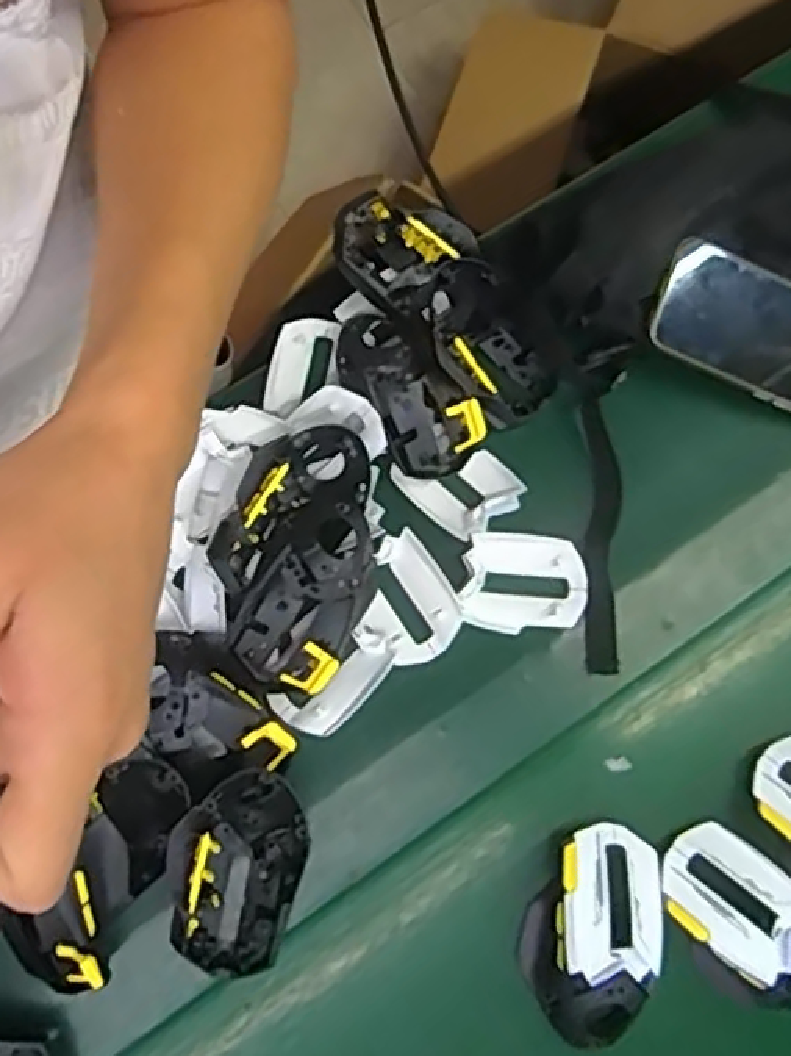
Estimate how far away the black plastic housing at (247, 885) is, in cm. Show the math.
Edges: (267, 771), (201, 970)
Real size ≈ 12.0 cm
Size in pixels = √((267 − 201)² + (970 − 771)²) = 210 px
Focal length ≈ 910 px
Distance from the camera = focal length × real size ÷ size in pixels = 910 × 12.0 ÷ 210 = 52.0 cm
